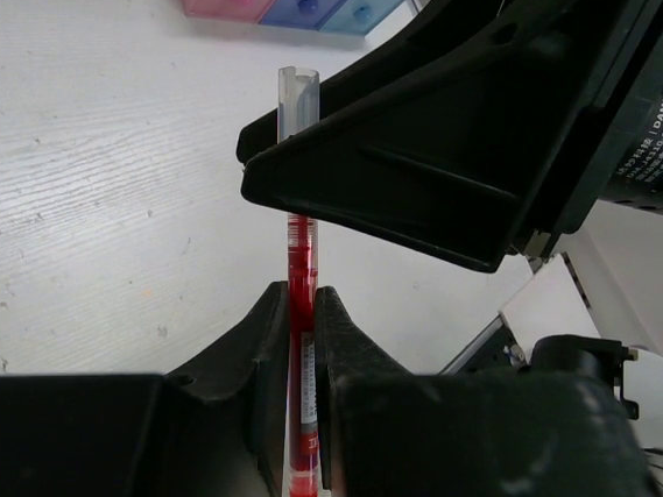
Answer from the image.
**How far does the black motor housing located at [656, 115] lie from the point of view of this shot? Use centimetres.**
13.6

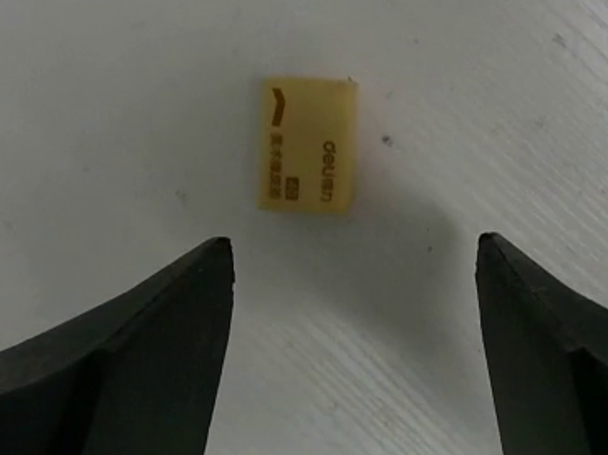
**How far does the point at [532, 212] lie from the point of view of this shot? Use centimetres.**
15.9

